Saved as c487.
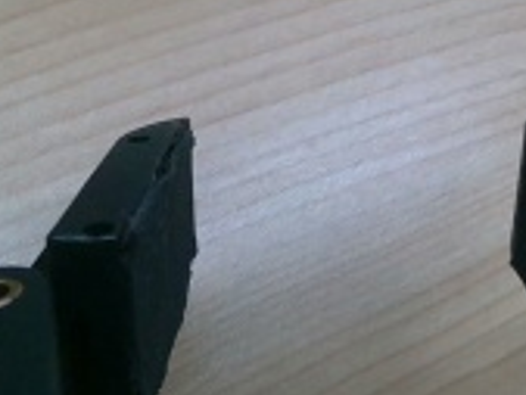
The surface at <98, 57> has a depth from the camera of 14.3 centimetres.
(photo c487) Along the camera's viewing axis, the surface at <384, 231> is 13.2 centimetres out.
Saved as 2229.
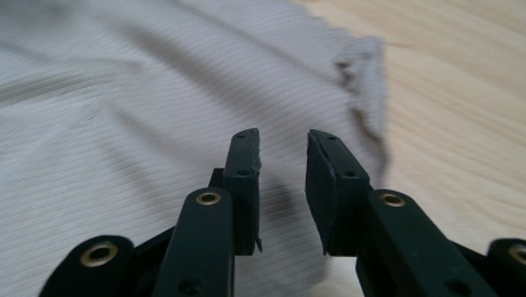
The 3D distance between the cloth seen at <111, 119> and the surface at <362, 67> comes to 13.3 centimetres.
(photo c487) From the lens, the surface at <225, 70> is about 14.6 centimetres away.
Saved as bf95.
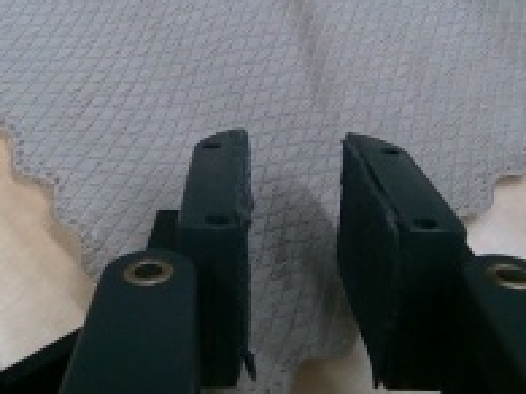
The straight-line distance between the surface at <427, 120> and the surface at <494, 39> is 2.9 centimetres.
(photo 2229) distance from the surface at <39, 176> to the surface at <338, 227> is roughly 12.2 centimetres
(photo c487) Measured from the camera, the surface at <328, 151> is 13.9 centimetres away.
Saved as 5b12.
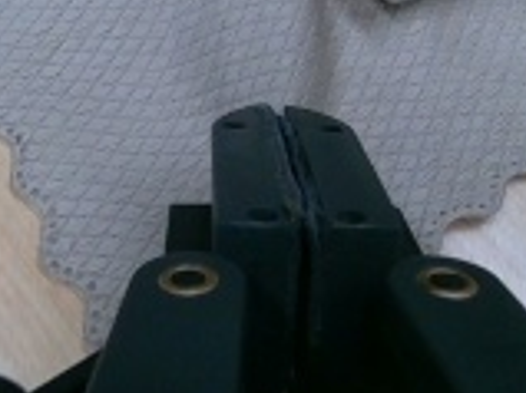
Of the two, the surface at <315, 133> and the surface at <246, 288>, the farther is the surface at <315, 133>.
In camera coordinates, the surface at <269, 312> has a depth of 7.9 centimetres.
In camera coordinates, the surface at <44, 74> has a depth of 11.1 centimetres.
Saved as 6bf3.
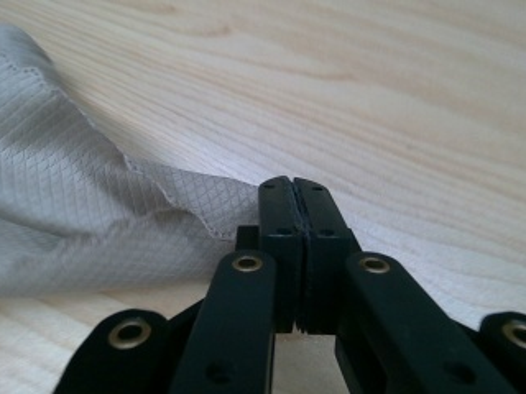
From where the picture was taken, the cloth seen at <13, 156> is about 9.2 centimetres away.
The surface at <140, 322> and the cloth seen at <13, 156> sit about 6.3 centimetres from each other.
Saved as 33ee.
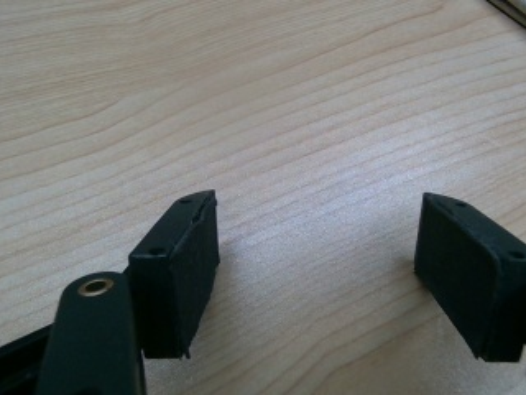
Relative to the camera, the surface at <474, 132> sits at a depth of 12.9 centimetres.
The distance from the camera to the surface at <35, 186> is 12.6 centimetres.
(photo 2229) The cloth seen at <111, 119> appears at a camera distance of 13.5 centimetres.
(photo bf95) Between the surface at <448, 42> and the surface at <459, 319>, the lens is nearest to the surface at <459, 319>.
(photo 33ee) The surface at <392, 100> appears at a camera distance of 13.9 centimetres.
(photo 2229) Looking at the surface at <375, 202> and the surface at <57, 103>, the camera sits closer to the surface at <375, 202>.
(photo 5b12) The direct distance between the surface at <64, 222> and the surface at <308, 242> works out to 4.4 centimetres.
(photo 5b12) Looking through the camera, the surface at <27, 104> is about 11.0 centimetres away.
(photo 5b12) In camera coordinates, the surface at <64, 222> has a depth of 10.6 centimetres.
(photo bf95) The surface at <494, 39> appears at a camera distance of 13.5 centimetres.
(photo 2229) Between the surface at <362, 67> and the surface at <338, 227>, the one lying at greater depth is the surface at <362, 67>.
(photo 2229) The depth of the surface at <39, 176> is 12.0 centimetres.
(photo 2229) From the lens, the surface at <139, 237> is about 11.2 centimetres away.
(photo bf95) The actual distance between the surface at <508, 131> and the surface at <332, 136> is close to 3.8 centimetres.
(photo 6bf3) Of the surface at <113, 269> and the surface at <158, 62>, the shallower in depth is the surface at <113, 269>.
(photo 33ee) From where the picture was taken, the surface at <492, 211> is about 11.2 centimetres away.
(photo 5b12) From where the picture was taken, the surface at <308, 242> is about 7.9 centimetres away.
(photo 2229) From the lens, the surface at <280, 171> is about 12.6 centimetres away.
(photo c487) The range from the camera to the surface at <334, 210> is 13.3 centimetres.
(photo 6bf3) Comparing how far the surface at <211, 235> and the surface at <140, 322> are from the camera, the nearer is the surface at <140, 322>.
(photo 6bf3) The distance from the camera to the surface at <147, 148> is 14.6 centimetres.
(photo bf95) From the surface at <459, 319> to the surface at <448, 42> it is 8.2 centimetres.
